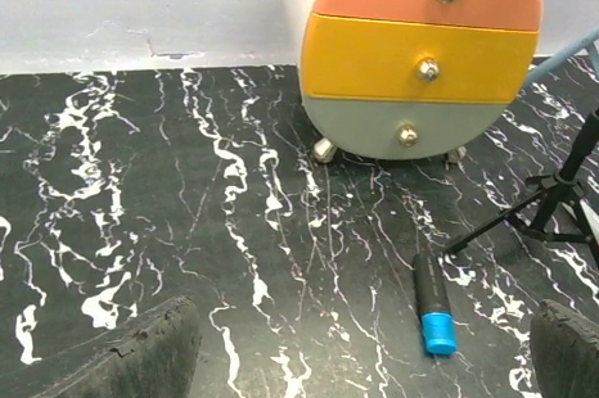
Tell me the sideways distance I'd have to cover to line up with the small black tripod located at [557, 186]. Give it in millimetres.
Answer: 175 mm right
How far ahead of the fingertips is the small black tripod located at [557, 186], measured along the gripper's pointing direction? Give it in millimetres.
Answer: about 287 mm
